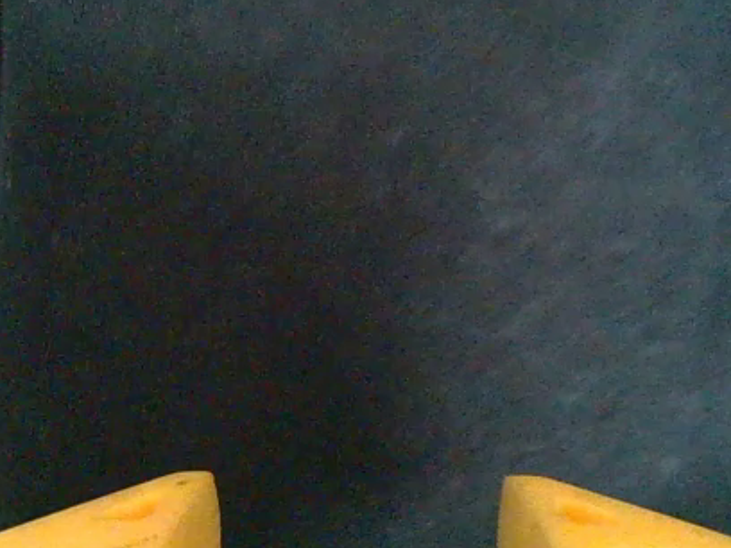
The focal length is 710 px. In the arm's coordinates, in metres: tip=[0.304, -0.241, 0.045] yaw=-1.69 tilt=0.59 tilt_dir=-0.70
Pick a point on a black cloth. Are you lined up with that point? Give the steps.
Black cloth: pixel (459, 176)
Spot straight below the gripper: (302, 458)
Gap right in the image: about 0.027 m
Gap up in the image: about 0.049 m
Image right, in the arm's axes = (cos(yaw), sin(yaw)) = (cos(-1.69), sin(-1.69)) = (-0.119, -0.993)
Image up, in the arm's axes = (-sin(yaw), cos(yaw)) = (0.993, -0.119)
Move = gap right * image right + gap up * image up = 0.027 * (-0.119, -0.993) + 0.049 * (0.993, -0.119) = (0.045, -0.033) m
Goal = tip + move = (0.304, -0.241) + (0.045, -0.033) = (0.349, -0.274) m
Distance to move = sqrt(0.045^2 + (-0.033)^2) = 0.056 m
Lined up (within 0.02 m)? 0.056 >= 0.02, so no
